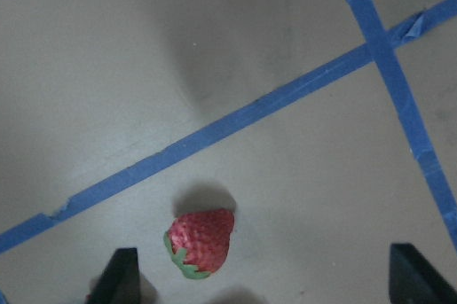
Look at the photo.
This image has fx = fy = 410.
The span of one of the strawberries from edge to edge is 30 millimeters.
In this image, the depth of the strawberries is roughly 192 millimeters.
